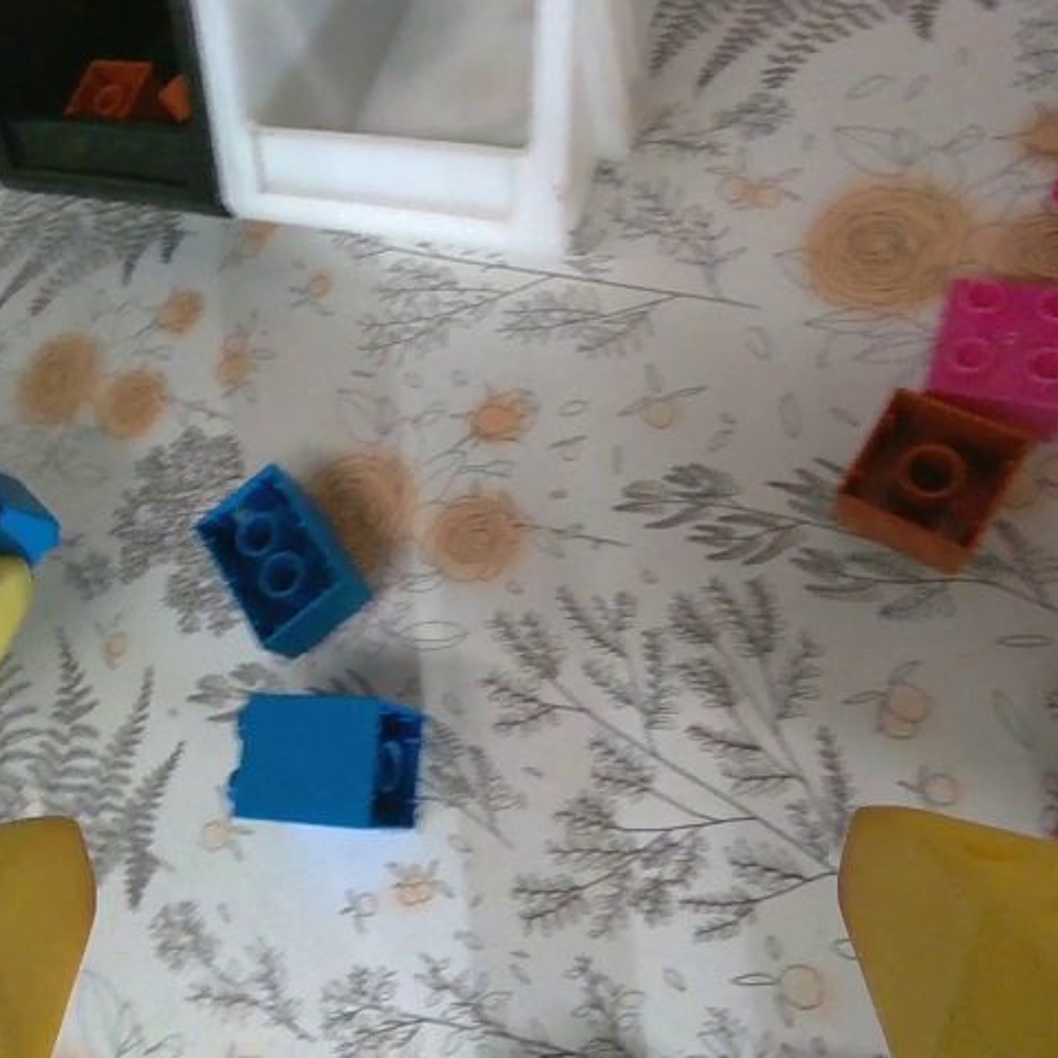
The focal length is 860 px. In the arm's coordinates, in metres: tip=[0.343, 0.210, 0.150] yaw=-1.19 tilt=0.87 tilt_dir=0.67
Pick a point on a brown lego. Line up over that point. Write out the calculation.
Brown lego: pixel (922, 490)
Going straight down, the gripper lands at: (638, 866)
Offset right in the picture: about 0.076 m
Offset up in the picture: about 0.079 m
Picture right, in the arm's axes = (cos(yaw), sin(yaw)) = (cos(-1.19), sin(-1.19)) = (0.372, -0.928)
Picture up, in the arm's axes = (-sin(yaw), cos(yaw)) = (0.928, 0.372)
Move = offset right * picture right + offset up * picture up = 0.076 * (0.372, -0.928) + 0.079 * (0.928, 0.372) = (0.102, -0.041) m
Goal = tip + move = (0.343, 0.210) + (0.102, -0.041) = (0.445, 0.169) m
Distance to move = sqrt(0.102^2 + (-0.041)^2) = 0.110 m
Lined up before the move (within 0.02 m)? 0.110 >= 0.02, so no
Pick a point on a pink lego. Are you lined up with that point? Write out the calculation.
Pink lego: pixel (1015, 340)
Going straight down, the gripper lands at: (638, 866)
Offset right in the picture: about 0.103 m
Offset up in the picture: about 0.113 m
Picture right, in the arm's axes = (cos(yaw), sin(yaw)) = (cos(-1.19), sin(-1.19)) = (0.372, -0.928)
Picture up, in the arm's axes = (-sin(yaw), cos(yaw)) = (0.928, 0.372)
Move = offset right * picture right + offset up * picture up = 0.103 * (0.372, -0.928) + 0.113 * (0.928, 0.372) = (0.143, -0.054) m
Goal = tip + move = (0.343, 0.210) + (0.143, -0.054) = (0.486, 0.156) m
Distance to move = sqrt(0.143^2 + (-0.054)^2) = 0.153 m
Lined up (within 0.02 m)? 0.153 >= 0.02, so no
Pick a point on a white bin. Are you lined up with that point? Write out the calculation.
White bin: pixel (408, 120)
Going straight down, the gripper lands at: (638, 866)
Offset right in the picture: about -0.057 m
Offset up in the picture: about 0.254 m
Picture right, in the arm's axes = (cos(yaw), sin(yaw)) = (cos(-1.19), sin(-1.19)) = (0.372, -0.928)
Picture up, in the arm's axes = (-sin(yaw), cos(yaw)) = (0.928, 0.372)
Move = offset right * picture right + offset up * picture up = -0.057 * (0.372, -0.928) + 0.254 * (0.928, 0.372) = (0.215, 0.147) m
Goal = tip + move = (0.343, 0.210) + (0.215, 0.147) = (0.558, 0.357) m
Distance to move = sqrt(0.215^2 + 0.147^2) = 0.260 m
Lined up (within 0.02 m)? 0.260 >= 0.02, so no
